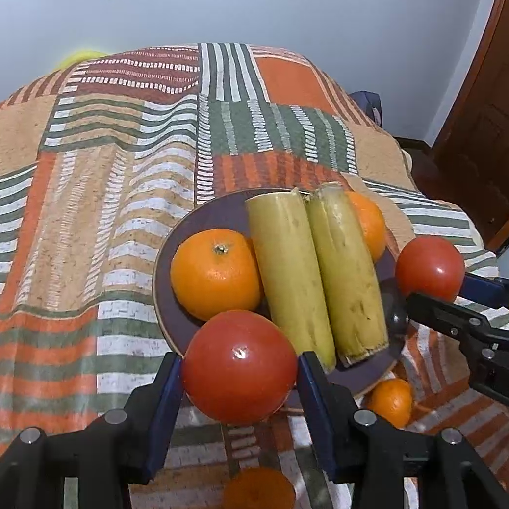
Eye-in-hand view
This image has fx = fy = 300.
Give me the range from the camera to the striped patchwork cloth at (x=45, y=212). Roughly is fine. If something is missing from the image, reply "n/a".
10 inches
Point to the dark plate. If something is missing from the image, reply "n/a".
(x=193, y=221)
Find a red tomato. Give the pixel, then the depth in inches. If something is missing from the image, reply "n/a".
(x=239, y=366), 4 inches
